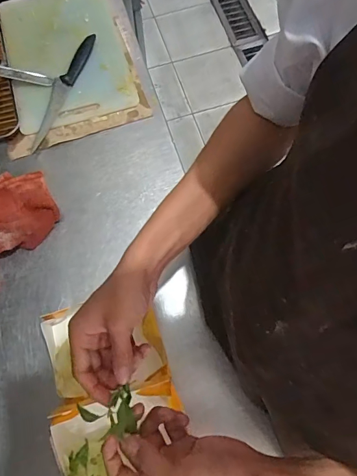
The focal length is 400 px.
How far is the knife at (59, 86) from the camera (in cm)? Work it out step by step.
Edge pixels: (94, 33), (30, 149)
Physical size parallel to the image plane: about 25.5 cm
Apparent size = sqrt((94 - 30)^2 + (149 - 33)^2) = 132 px
Depth = focal length * physical size / apparent size = 400 * 25.5 / 132 = 77.3 cm
